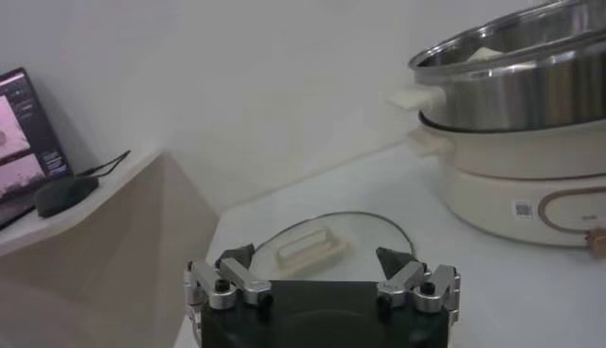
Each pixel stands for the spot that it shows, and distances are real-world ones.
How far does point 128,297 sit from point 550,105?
0.989 metres

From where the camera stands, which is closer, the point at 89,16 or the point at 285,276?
the point at 285,276

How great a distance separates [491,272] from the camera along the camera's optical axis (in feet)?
1.114

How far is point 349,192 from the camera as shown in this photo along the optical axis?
2.020ft

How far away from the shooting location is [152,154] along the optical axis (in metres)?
0.657

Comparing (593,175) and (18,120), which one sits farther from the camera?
(18,120)

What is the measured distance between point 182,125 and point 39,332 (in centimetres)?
74.7

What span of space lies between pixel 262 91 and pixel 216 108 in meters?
0.109

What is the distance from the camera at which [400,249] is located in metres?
0.422

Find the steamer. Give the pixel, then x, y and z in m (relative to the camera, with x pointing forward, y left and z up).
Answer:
[520, 142], at (0.291, -0.204, 0.031)

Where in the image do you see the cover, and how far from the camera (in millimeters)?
[312,248], 424 millimeters

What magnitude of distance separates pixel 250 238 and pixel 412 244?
0.307 meters

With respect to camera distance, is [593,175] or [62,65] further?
[62,65]

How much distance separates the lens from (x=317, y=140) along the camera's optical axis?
2.380 feet

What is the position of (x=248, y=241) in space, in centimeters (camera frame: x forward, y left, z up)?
(59.0, 10.5, -12.6)

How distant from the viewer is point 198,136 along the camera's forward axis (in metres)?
0.703

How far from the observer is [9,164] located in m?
0.637

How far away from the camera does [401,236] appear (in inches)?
17.39

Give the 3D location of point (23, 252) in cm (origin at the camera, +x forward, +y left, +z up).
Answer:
(77.0, 70.2, -19.2)
